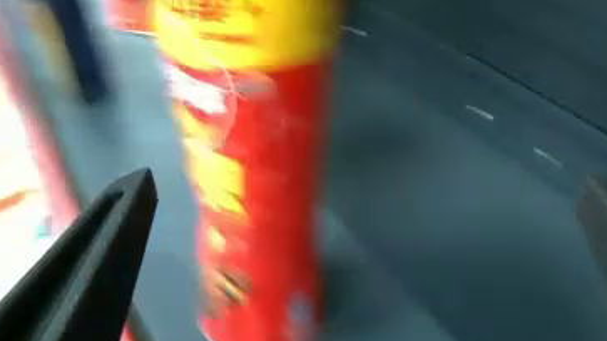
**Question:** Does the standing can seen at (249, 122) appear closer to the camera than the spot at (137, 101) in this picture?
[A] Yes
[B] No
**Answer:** A

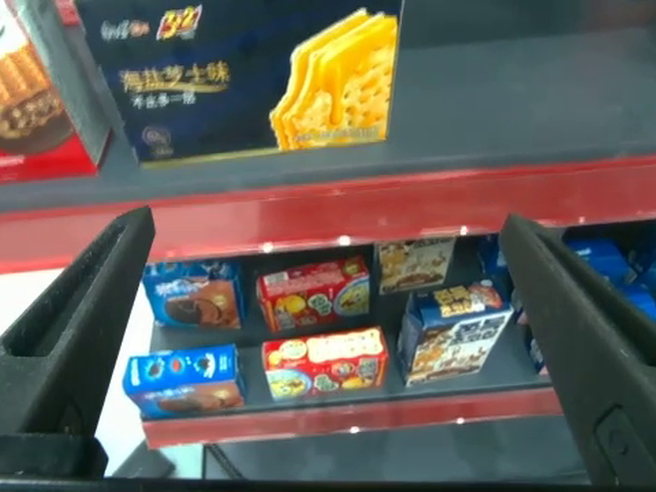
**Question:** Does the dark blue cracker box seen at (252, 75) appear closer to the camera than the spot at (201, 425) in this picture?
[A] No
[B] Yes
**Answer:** B

